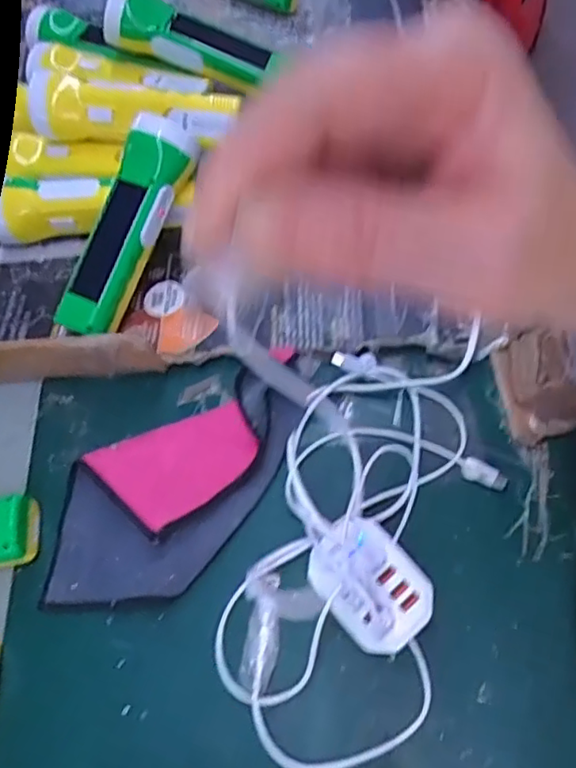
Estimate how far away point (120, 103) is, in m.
0.475
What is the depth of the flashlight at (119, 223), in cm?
45.4
